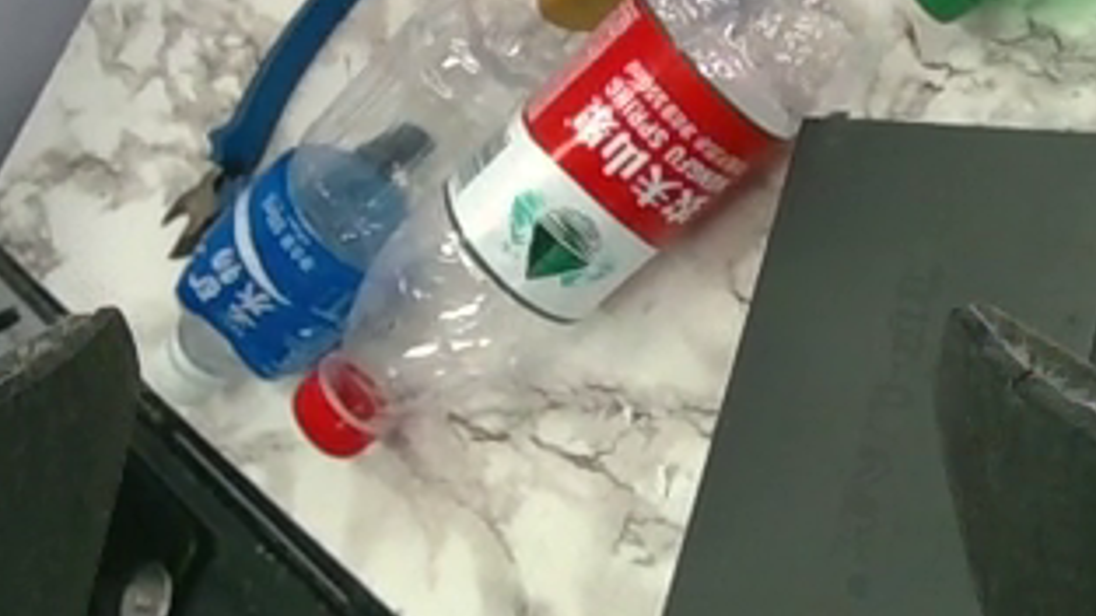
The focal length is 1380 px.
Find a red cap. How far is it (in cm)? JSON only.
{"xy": [334, 407], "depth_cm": 46.0}
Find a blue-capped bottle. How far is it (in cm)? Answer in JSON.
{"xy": [271, 278], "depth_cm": 49.1}
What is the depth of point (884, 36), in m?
0.425
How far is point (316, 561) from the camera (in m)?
0.499
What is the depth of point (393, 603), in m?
0.465
